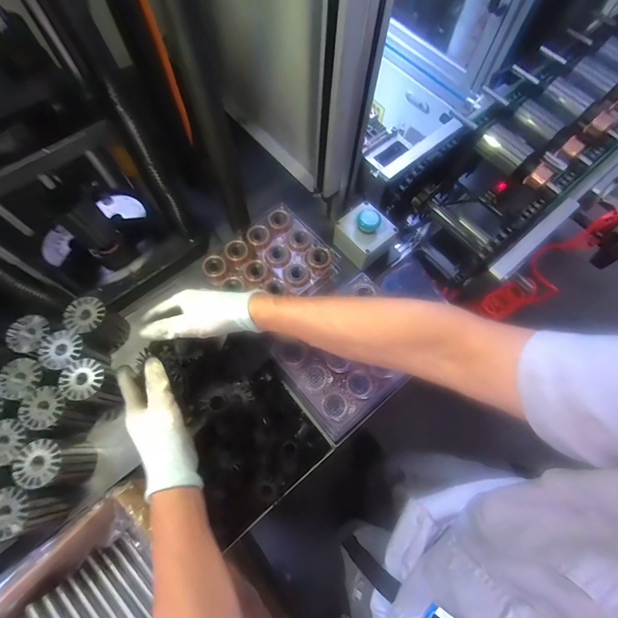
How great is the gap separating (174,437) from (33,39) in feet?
1.316

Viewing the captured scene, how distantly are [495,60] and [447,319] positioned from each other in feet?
2.539

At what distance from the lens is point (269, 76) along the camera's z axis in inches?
22.40

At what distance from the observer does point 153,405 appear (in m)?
0.392

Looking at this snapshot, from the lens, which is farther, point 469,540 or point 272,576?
point 272,576

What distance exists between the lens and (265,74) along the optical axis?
574 millimetres

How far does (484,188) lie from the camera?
824 millimetres

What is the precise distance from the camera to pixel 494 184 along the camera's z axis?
78.5cm

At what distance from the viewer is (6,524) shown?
0.384 m

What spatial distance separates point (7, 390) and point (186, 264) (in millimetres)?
300

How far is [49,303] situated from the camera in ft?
1.575

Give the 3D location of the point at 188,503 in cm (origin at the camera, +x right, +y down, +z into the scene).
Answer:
(-12.0, 19.2, 34.0)

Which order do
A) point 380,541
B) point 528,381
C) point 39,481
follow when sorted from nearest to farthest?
point 528,381, point 39,481, point 380,541

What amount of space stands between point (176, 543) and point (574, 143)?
0.819m

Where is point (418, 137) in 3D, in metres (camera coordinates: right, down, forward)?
(0.336, -0.527, 1.058)

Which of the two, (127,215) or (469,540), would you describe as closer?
(469,540)

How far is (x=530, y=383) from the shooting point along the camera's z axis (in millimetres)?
235

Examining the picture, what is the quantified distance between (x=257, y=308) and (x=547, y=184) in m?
0.539

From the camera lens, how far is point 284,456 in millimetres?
495

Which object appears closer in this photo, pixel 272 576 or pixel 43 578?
pixel 43 578

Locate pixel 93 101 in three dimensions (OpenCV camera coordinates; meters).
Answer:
(-0.231, -0.222, 0.368)

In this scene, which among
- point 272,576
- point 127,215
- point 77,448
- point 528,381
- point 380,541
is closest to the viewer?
point 528,381

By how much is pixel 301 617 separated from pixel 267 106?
109.0 centimetres
